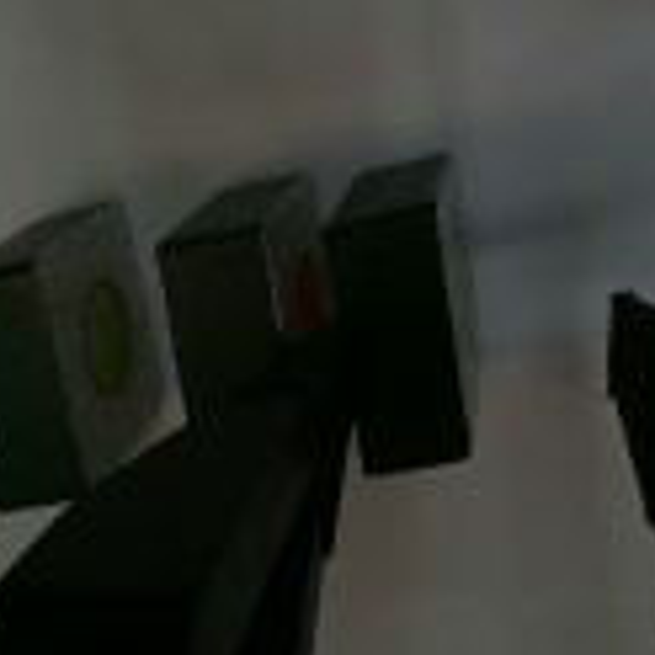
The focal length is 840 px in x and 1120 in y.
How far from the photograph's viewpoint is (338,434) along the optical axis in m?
0.14

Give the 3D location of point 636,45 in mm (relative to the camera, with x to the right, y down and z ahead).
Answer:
(58, -40, 148)

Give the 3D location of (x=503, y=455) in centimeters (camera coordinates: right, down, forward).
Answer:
(3.8, 2.1, 17.8)

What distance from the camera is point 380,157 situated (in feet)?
0.54

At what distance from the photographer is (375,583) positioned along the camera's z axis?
19.2cm

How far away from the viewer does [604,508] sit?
0.17 meters

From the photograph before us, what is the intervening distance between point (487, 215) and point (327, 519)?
0.195 ft

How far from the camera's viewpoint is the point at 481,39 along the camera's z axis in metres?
0.16

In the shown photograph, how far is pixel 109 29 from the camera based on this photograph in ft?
0.56

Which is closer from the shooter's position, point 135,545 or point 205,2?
point 135,545

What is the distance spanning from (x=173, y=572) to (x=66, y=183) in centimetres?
11.8

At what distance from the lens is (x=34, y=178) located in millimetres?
184

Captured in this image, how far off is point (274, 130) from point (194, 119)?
0.02 meters

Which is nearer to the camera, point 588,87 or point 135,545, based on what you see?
point 135,545

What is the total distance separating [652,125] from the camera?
0.15m

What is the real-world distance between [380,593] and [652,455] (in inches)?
3.34

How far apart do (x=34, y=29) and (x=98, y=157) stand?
23mm

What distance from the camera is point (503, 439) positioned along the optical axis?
0.18m

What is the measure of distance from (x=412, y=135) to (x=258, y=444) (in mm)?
76

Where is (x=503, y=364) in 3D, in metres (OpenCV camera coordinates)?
(0.037, 0.006, 0.172)
